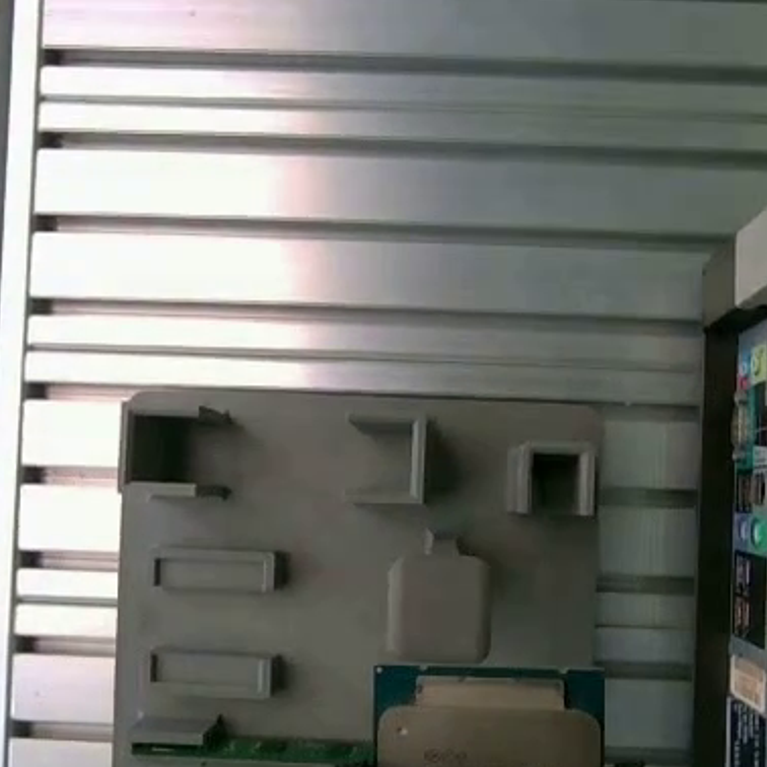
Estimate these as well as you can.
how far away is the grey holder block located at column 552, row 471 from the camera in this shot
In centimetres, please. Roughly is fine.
roughly 35 cm
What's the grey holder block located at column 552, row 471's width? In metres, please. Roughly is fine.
roughly 0.04 m
